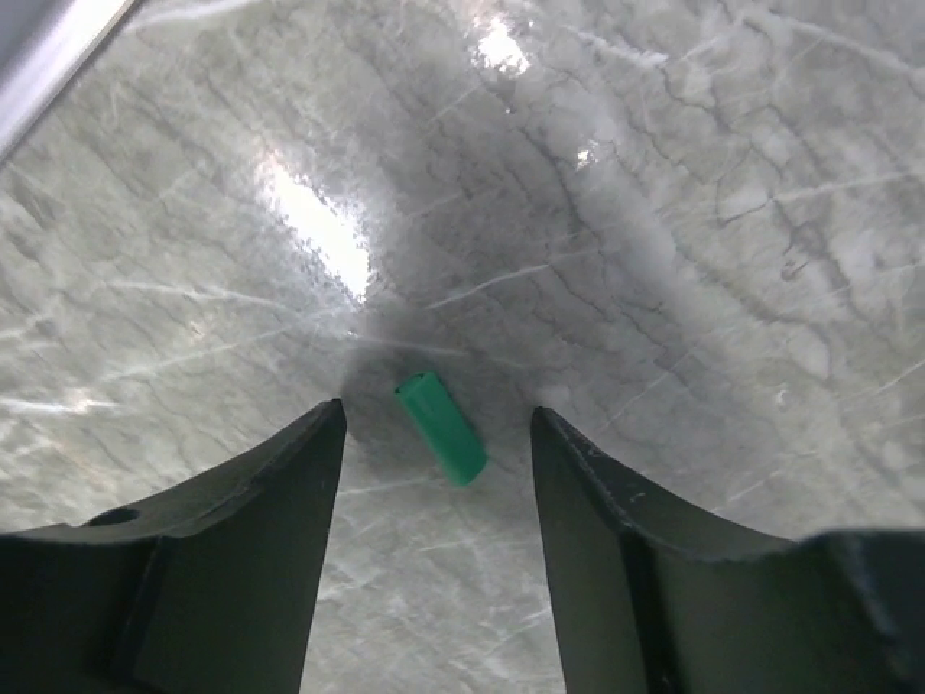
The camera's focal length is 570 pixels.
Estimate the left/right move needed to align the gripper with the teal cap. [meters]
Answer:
About 0.003 meters right, I think.
